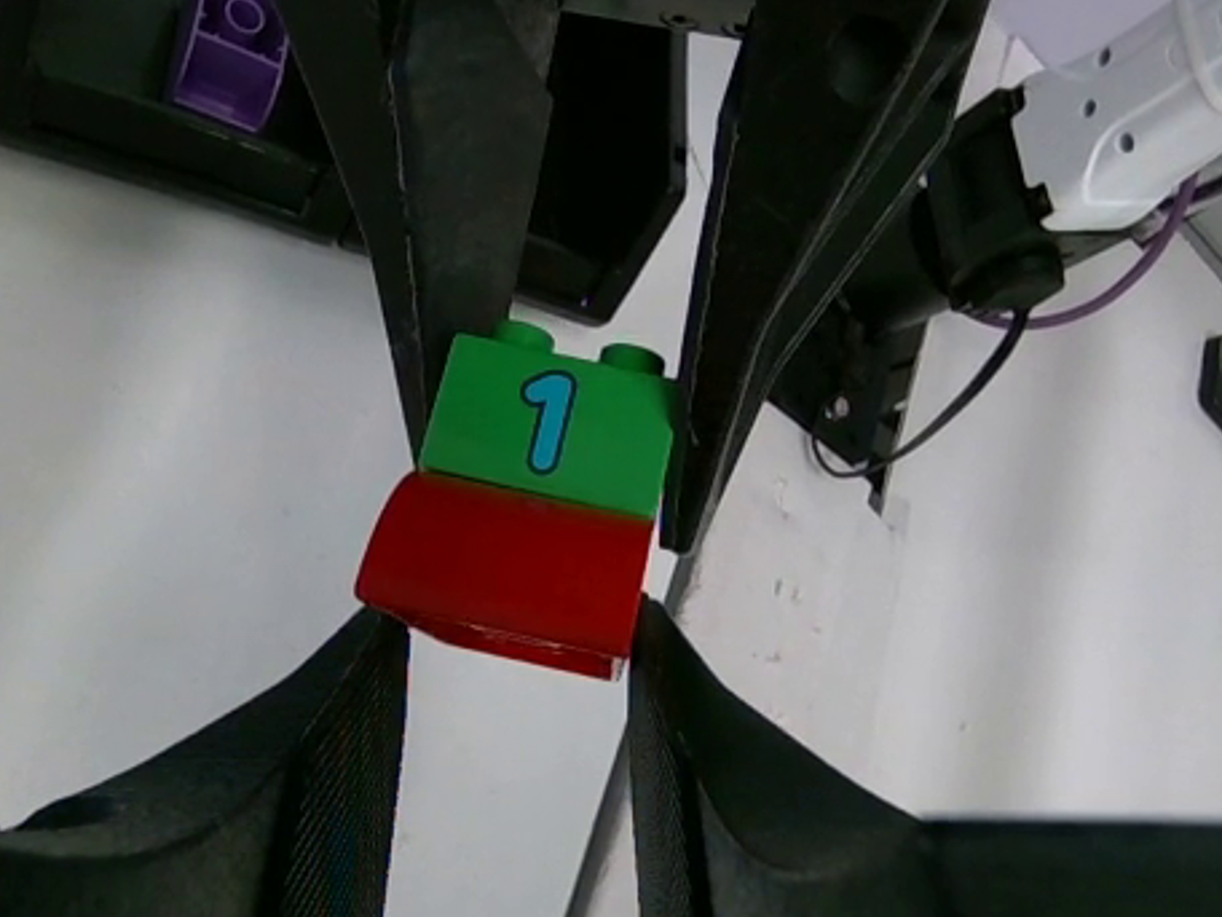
Prompt: If the green brick near (529, 419) drifted to the right in the image and the purple brick near (231, 44) didn't move, would the two get closer horizontally? Format: JSON
Response: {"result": "no"}

Prompt: Relative to the purple brick near (231, 44), does the green brick near (529, 419) belong to the foreground or the background of the shot? Format: JSON
Response: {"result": "the foreground"}

Prompt: Which side of the purple brick near (231, 44) would you tap to send it away from the middle of the picture, left or right? Format: JSON
Response: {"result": "right"}

Prompt: If a point cloud filter discards everything nearer than a cutoff distance, which of the green brick near (529, 419) or the purple brick near (231, 44) could survive while the other is cut? Format: JSON
Response: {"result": "the purple brick"}

